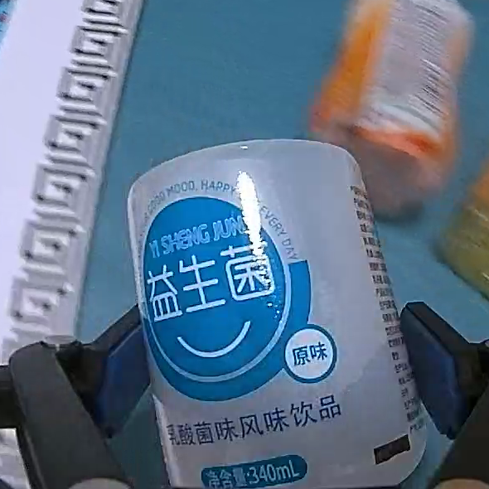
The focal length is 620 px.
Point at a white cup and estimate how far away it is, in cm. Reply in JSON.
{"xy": [283, 381], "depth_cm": 12.0}
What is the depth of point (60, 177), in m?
0.249
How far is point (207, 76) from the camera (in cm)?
28.1
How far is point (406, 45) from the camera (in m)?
0.237
